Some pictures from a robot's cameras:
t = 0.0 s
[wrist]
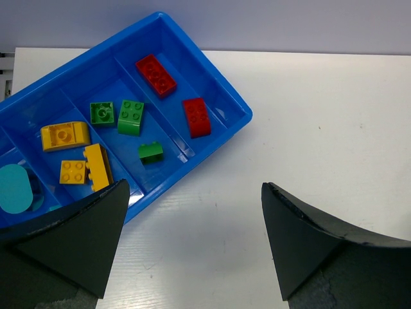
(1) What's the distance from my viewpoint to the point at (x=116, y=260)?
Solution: 34.5 cm
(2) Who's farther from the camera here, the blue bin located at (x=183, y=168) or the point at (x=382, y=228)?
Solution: The point at (x=382, y=228)
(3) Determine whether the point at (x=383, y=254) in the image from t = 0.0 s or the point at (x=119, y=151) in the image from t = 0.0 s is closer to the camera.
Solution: The point at (x=383, y=254) in the image from t = 0.0 s
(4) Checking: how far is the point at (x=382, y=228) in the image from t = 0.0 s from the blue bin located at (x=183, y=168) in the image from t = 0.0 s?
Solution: 34.9 cm
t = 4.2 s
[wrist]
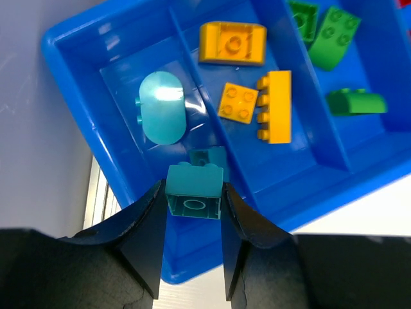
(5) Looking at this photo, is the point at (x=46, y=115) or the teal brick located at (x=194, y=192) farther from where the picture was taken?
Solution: The point at (x=46, y=115)
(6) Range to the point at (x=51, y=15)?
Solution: 17.3 cm
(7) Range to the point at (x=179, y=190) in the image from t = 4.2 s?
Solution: 13.4 cm
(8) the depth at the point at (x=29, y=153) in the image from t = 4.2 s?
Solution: 17.6 cm
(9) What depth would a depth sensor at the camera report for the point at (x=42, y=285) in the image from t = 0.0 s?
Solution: 7.3 cm
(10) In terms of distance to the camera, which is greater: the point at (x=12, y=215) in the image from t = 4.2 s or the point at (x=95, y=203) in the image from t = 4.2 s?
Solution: The point at (x=95, y=203) in the image from t = 4.2 s
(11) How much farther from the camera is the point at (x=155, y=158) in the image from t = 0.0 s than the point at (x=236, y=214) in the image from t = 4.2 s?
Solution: 27.1 cm
